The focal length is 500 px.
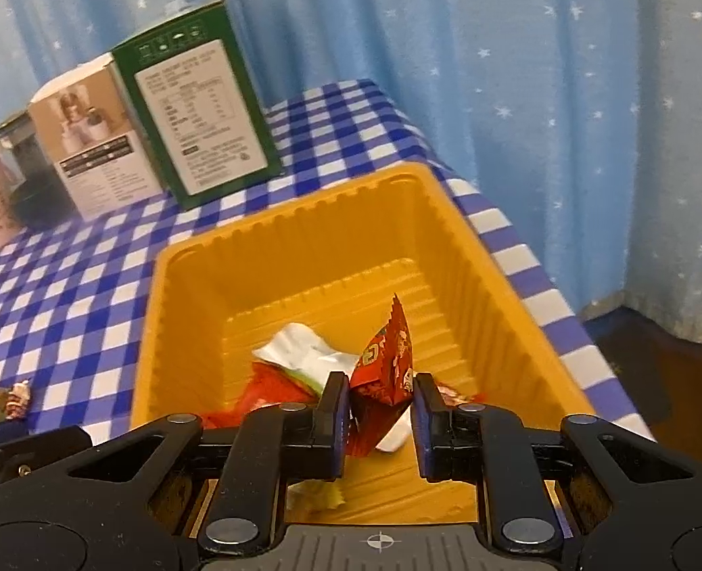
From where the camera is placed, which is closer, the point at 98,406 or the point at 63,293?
the point at 98,406

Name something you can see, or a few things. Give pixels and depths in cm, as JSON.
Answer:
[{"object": "tray", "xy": [192, 283], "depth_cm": 37.6}, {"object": "red snack packet", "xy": [384, 364], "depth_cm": 13.2}]

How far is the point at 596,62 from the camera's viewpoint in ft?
2.428

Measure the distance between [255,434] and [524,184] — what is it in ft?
2.981

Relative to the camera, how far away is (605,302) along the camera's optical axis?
114.2cm

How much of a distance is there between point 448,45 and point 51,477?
0.829m

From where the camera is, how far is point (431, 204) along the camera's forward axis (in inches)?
13.01

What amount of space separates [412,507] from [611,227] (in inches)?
37.02

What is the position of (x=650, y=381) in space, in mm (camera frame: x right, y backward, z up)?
(701, -1029, -233)

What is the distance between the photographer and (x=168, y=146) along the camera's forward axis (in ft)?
1.652

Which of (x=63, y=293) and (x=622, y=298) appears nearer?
(x=63, y=293)

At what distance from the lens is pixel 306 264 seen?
38.7 cm

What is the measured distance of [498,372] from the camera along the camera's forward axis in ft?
0.847

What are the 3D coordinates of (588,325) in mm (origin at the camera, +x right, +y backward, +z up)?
(598, -1183, -107)

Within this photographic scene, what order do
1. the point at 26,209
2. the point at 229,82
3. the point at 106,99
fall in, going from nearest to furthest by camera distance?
1. the point at 229,82
2. the point at 106,99
3. the point at 26,209

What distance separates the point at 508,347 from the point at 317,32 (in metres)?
0.653

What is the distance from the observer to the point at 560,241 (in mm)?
979

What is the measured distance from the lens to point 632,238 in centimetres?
100.8
